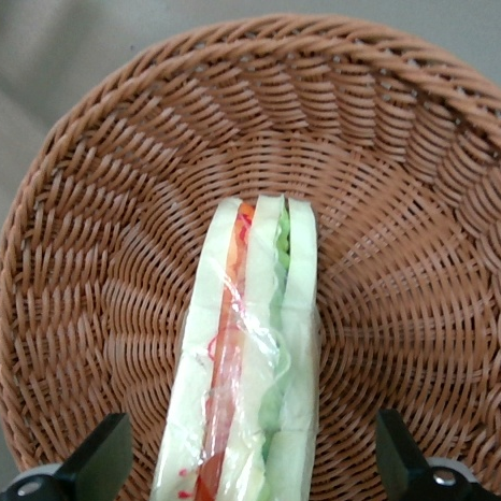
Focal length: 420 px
distance camera to the sandwich at [247, 376] ... 14.6 centimeters
Wrist-cam up/down from the tool axis toward the sandwich at [247, 376] ... up
